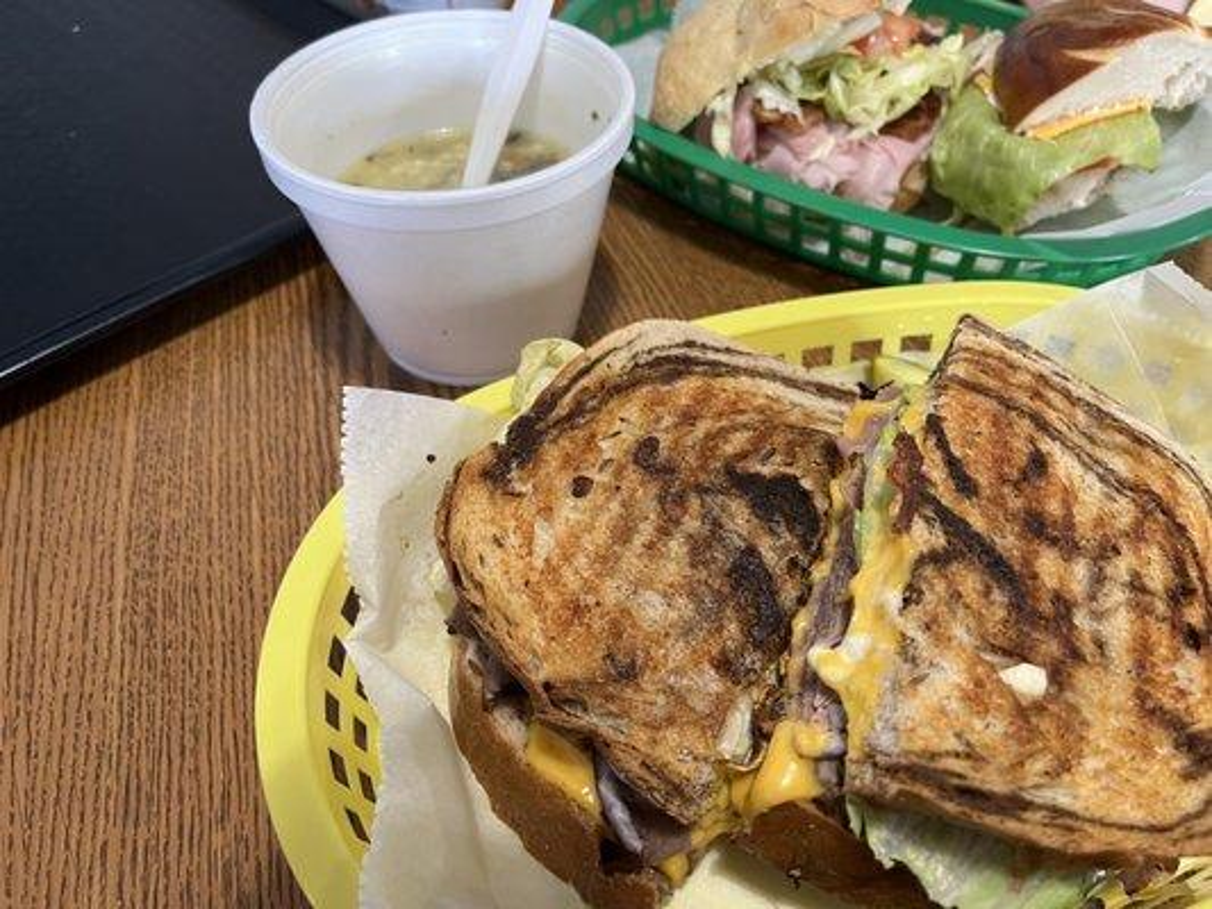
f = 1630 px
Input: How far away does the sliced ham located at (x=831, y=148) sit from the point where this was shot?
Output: 49.6 cm
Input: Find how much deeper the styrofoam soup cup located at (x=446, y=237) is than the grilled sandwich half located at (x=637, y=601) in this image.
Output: 6.5 cm
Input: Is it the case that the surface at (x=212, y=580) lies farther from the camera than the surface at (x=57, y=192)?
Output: no
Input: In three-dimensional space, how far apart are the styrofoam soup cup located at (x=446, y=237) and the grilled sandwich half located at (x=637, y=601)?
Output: 11.3 cm
